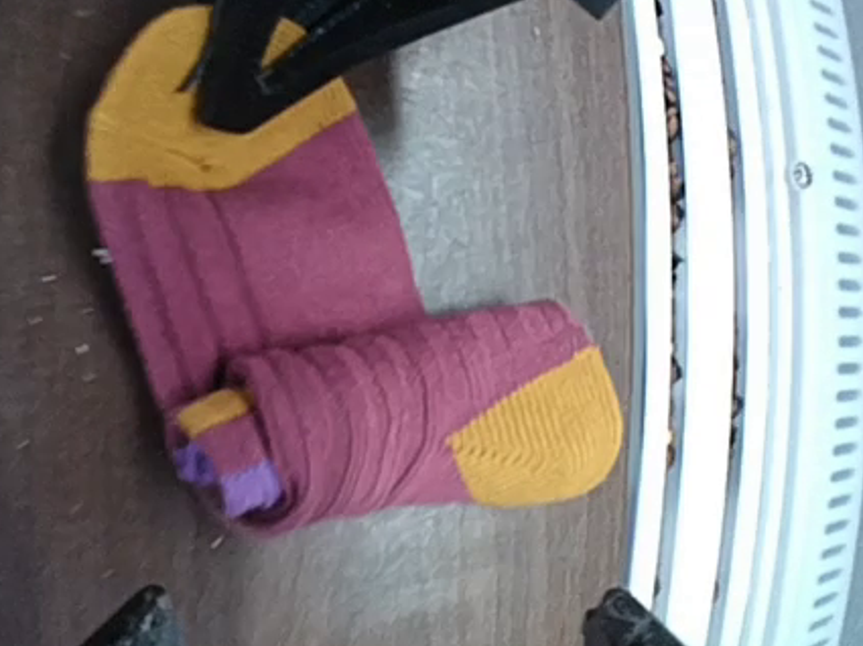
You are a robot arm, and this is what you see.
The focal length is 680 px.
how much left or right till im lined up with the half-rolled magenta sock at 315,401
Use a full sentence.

The TCP must translate sideways to align with the half-rolled magenta sock at 315,401, by 0.6 in to the left.

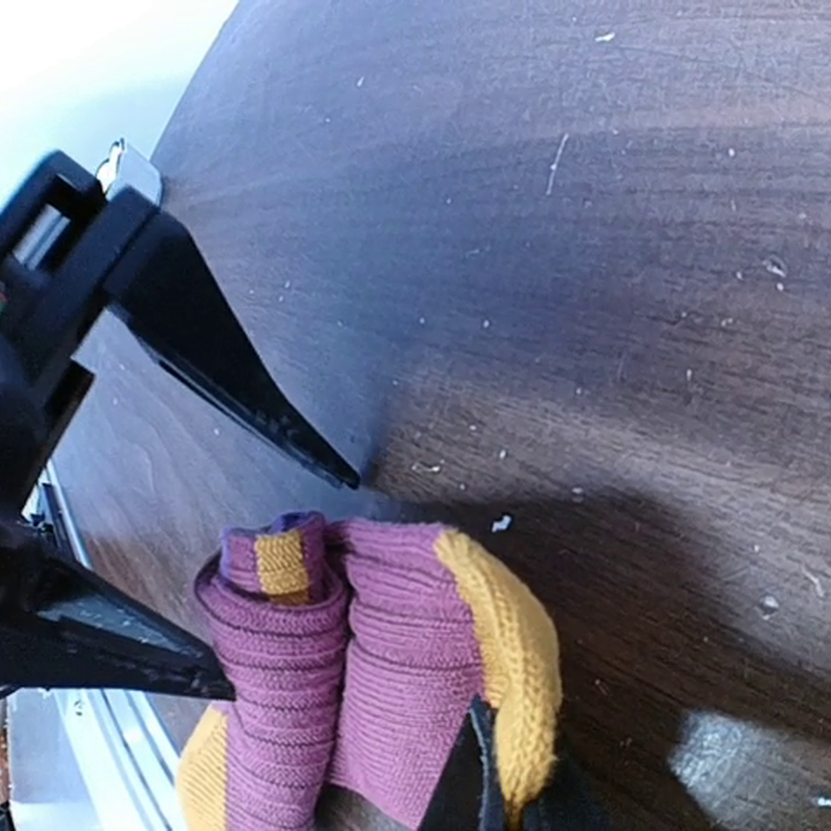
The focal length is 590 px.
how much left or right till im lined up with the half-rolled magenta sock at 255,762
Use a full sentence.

The TCP must translate sideways to align with the half-rolled magenta sock at 255,762, by 2.4 in to the left.

